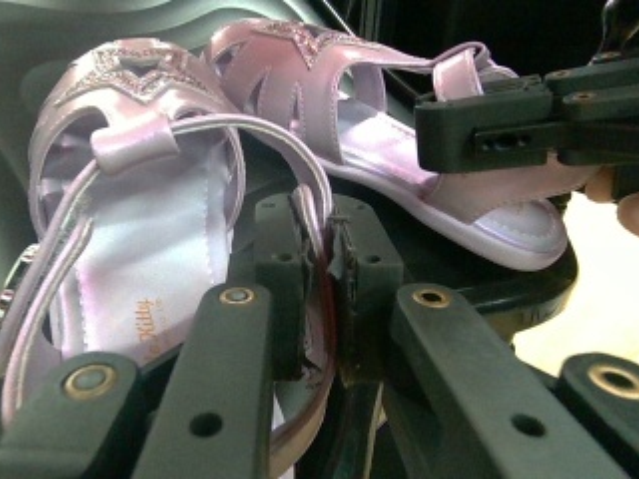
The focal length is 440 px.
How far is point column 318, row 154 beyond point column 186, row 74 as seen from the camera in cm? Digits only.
5.6
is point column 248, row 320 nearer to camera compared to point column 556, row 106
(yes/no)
Yes.
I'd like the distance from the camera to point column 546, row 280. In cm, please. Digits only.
19.8
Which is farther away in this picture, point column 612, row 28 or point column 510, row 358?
point column 612, row 28
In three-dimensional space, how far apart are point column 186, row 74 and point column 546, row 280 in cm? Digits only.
17.0
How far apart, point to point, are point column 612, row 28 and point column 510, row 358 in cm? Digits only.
18.2
